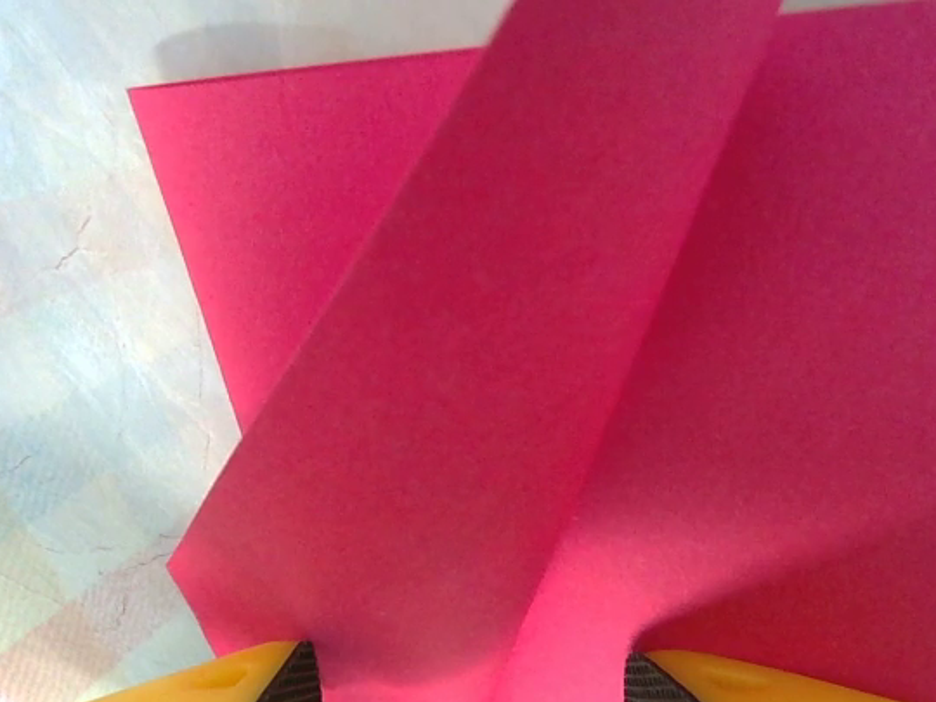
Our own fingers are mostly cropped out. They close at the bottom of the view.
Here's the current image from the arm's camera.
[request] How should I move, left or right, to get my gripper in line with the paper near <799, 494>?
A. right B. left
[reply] A
